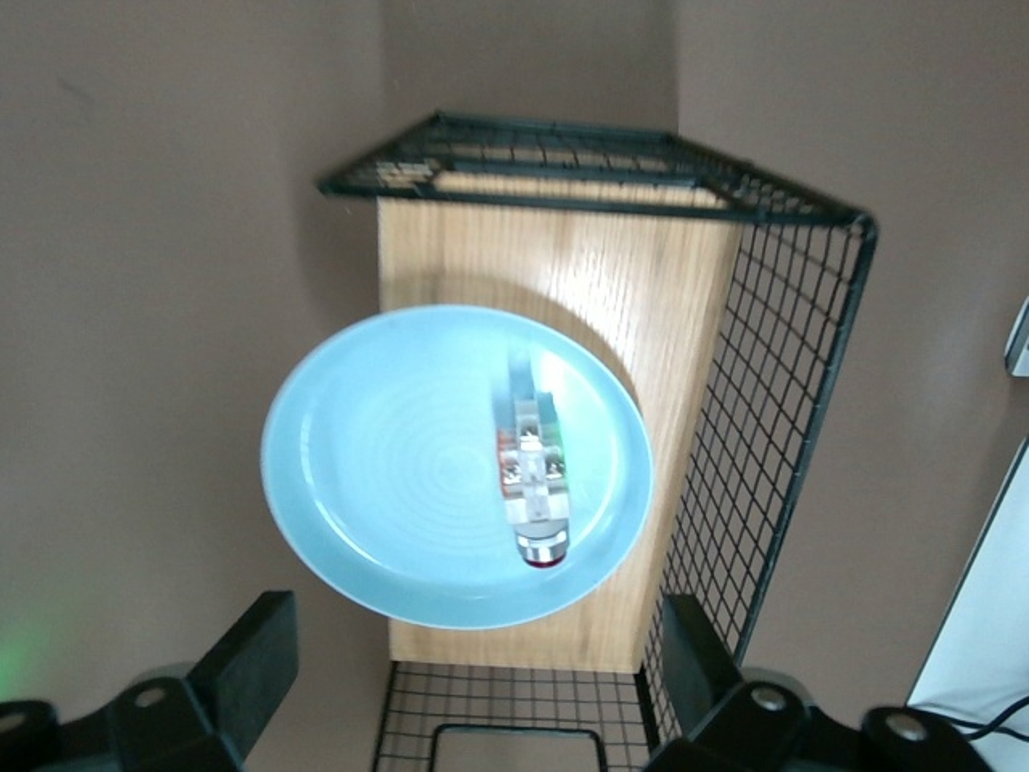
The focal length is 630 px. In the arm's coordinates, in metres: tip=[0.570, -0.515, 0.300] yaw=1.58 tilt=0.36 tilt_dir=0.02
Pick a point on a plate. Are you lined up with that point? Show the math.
Plate: at (380, 473)
Spot straight below the gripper: (494, 390)
Gap right in the picture ≈ -0.060 m
Gap up in the picture ≈ -0.046 m
Picture right, in the arm's axes = (cos(yaw), sin(yaw)) = (cos(1.58), sin(1.58)) = (-0.009, 1.000)
Picture up, in the arm's axes = (-sin(yaw), cos(yaw)) = (-1.000, -0.009)
Move = gap right × picture right + gap up × picture up = -0.060 × (-0.009, 1.000) + (-0.046) × (-1.000, -0.009) = (0.047, -0.060) m
Goal = tip + move = (0.570, -0.515) + (0.047, -0.060) = (0.617, -0.575) m
Distance to move = √(0.047² + (-0.060)²) = 0.076 m
Lined up (within 0.02 m)? 0.076 ≥ 0.02, so no
